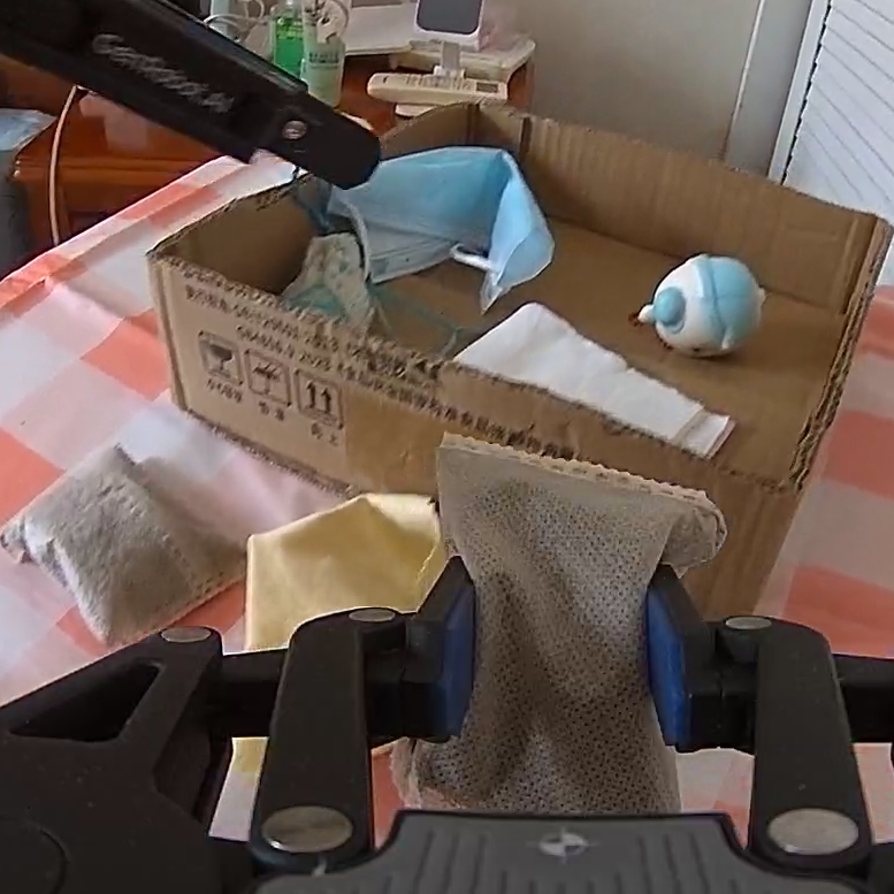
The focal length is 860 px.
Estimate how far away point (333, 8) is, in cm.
73.9
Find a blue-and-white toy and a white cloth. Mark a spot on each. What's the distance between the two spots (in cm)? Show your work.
Blue-and-white toy: at (709, 303), depth ≈ 37.7 cm
White cloth: at (536, 349), depth ≈ 36.9 cm
Difference across the image ≈ 7.9 cm
Depth difference = 37.7 − 36.9 = 0.8 cm
Total distance = √(difference across the image² + depth difference²) = √(7.9² + 0.8²) = 7.9 cm
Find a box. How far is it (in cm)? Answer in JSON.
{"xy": [345, 406], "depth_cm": 29.7}
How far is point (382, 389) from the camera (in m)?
0.284
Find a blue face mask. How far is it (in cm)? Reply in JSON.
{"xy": [428, 208], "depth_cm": 42.1}
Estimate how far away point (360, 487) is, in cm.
31.8
